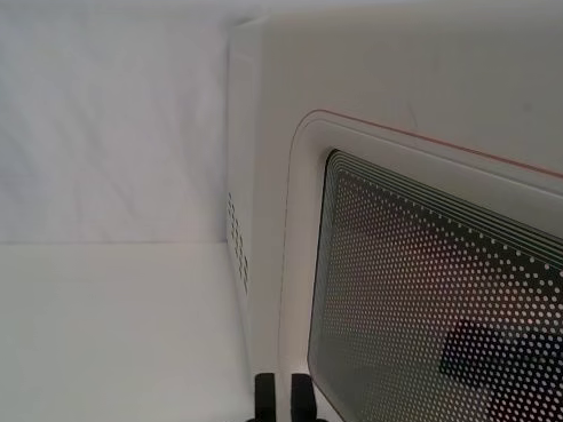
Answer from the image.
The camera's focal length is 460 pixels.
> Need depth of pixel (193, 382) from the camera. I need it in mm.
approximately 326 millimeters
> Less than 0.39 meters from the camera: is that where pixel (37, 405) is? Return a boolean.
true
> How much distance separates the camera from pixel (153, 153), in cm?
approximately 53 centimeters
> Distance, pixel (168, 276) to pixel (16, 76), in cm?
approximately 27 centimeters
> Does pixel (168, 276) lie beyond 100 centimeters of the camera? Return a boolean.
false
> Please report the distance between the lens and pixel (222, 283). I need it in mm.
approximately 476 millimeters
